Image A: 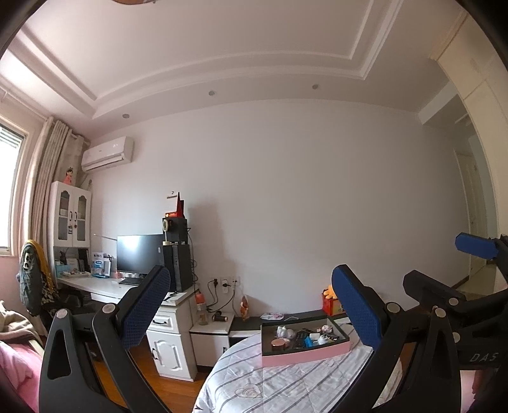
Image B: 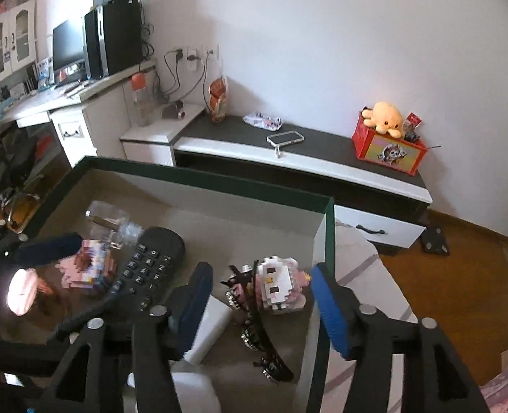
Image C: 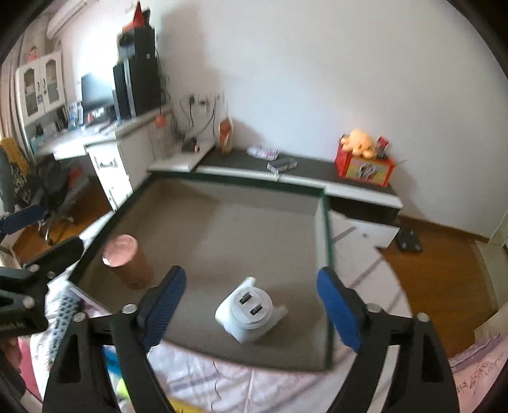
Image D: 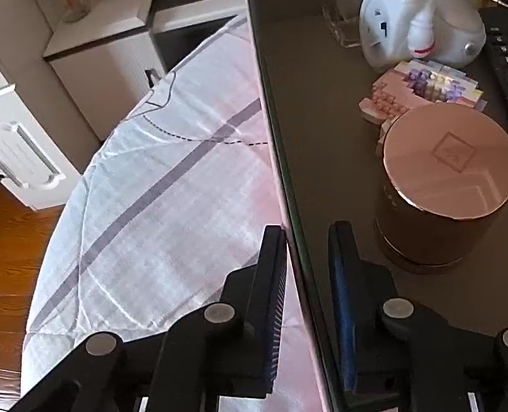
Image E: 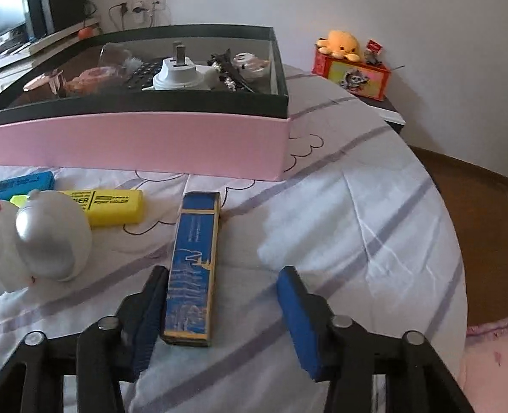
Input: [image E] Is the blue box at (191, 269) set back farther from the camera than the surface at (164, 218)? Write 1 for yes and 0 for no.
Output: 0
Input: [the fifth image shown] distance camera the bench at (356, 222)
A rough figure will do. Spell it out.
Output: Fifteen centimetres.
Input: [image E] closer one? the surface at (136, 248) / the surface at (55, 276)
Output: The surface at (55, 276).
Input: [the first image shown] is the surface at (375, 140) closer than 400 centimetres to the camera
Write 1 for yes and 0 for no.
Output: 1
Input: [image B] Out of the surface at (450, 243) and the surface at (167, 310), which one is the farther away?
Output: The surface at (450, 243).
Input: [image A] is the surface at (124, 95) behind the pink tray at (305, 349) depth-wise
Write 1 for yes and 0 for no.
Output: 1
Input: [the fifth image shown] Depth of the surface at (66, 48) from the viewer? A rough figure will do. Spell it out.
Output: Twenty-four centimetres.
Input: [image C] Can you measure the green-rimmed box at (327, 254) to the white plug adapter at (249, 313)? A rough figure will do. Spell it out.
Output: Ten centimetres.
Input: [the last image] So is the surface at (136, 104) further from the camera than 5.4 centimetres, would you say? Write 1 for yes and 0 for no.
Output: 1
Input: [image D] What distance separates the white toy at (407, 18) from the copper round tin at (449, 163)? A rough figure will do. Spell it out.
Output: Eight centimetres.
